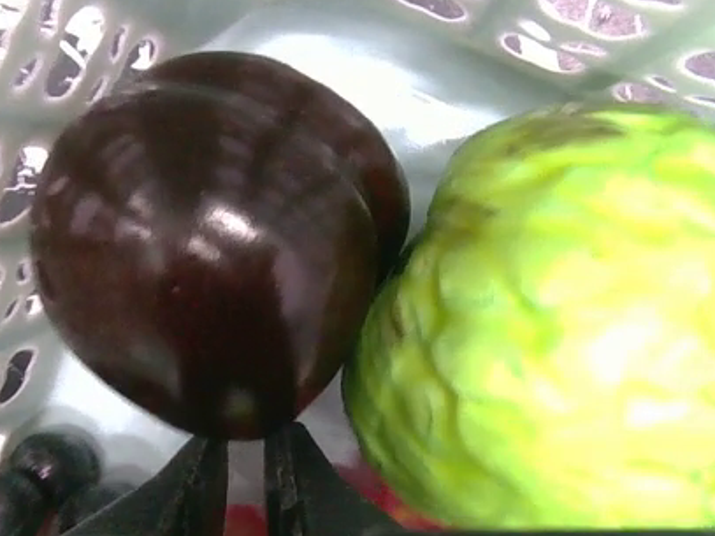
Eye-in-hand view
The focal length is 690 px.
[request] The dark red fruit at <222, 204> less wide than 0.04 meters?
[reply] no
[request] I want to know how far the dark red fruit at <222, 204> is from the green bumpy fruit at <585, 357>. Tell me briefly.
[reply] Somewhere around 0.051 meters.
